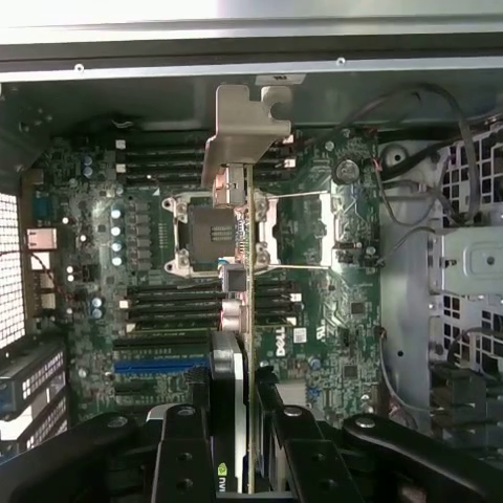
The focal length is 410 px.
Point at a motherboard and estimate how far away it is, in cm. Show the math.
Location: (143, 245)
Endpoints: (36, 275), (378, 276)
Size in the image = √((378 - 36)² + (276 - 275)²) = 342 px
Real size ≈ 30.1 cm
Distance = focal length · real size / size in the image = 410 · 30.1 / 342 = 36.1 cm
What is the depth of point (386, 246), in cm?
37.5
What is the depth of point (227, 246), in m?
0.367
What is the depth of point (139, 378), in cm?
37.2
